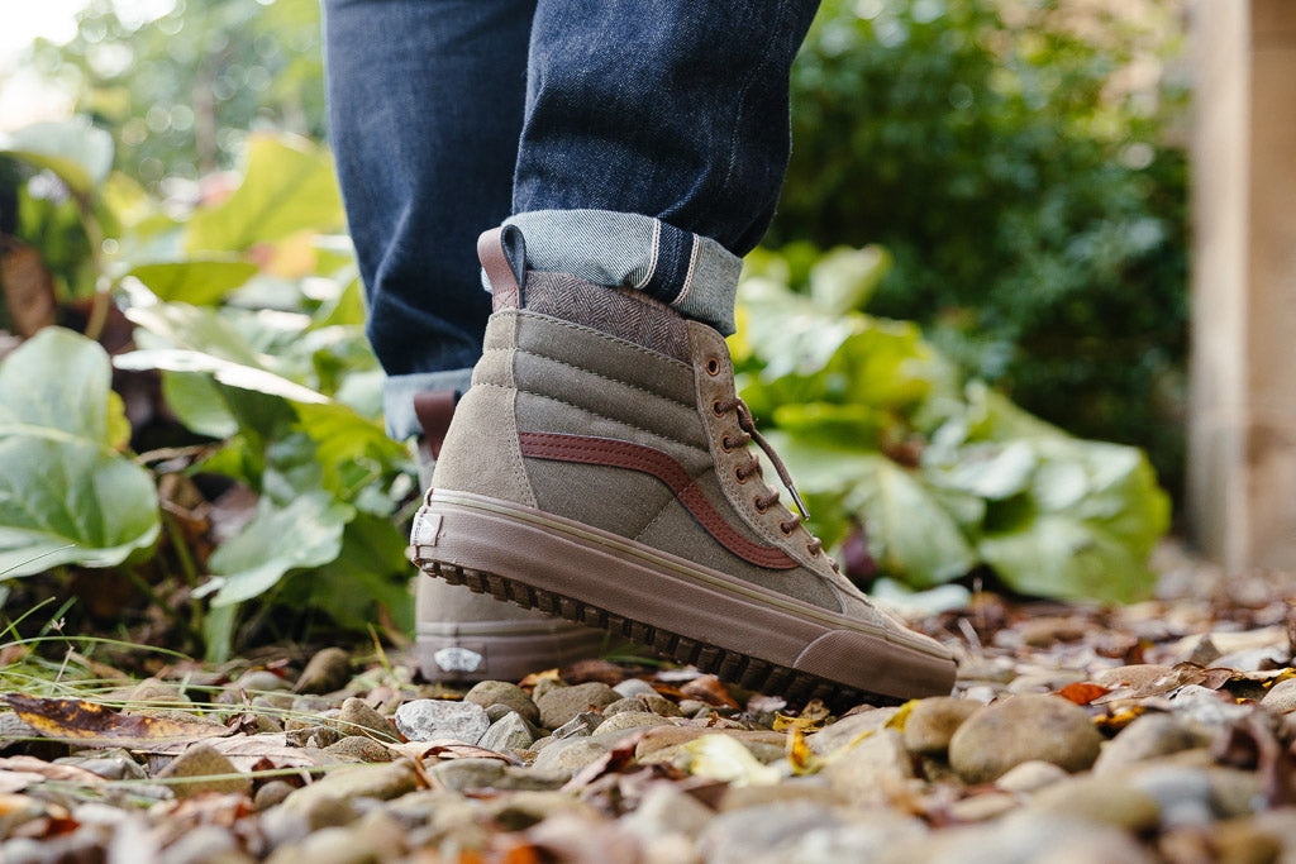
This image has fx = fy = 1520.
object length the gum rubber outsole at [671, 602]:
28.9 cm
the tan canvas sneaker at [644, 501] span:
28.4 cm
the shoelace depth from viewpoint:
83.9 cm
